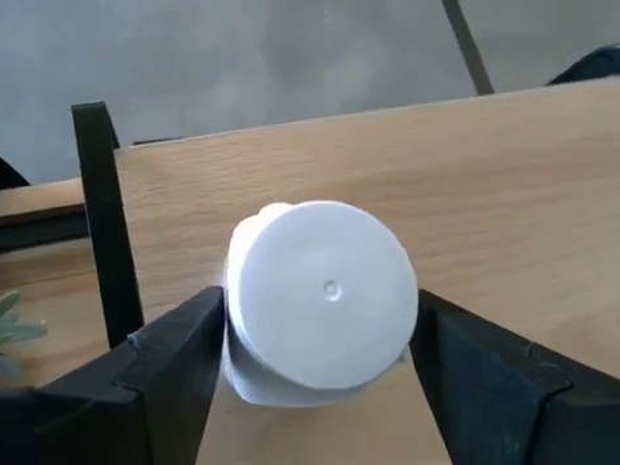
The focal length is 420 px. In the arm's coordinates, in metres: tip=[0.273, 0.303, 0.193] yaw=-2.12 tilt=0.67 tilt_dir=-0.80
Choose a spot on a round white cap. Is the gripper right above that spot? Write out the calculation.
Round white cap: at (322, 283)
Spot straight below the gripper: (324, 309)
Offset right in the image ≈ -0.007 m
Offset up in the image ≈ 0.003 m
Image right, in the arm's axes = (cos(yaw), sin(yaw)) = (cos(-2.12), sin(-2.12)) = (-0.522, -0.853)
Image up, in the arm's axes = (-sin(yaw), cos(yaw)) = (0.853, -0.522)
Move = offset right * image right + offset up * image up = -0.007 * (-0.522, -0.853) + 0.003 * (0.853, -0.522) = (0.006, 0.004) m
Target = tip + move = (0.273, 0.303) + (0.006, 0.004) = (0.279, 0.307) m
Distance to move = sqrt(0.006^2 + 0.004^2) = 0.007 m
Lined up (within 0.02 m)? 0.007 < 0.02, so yes
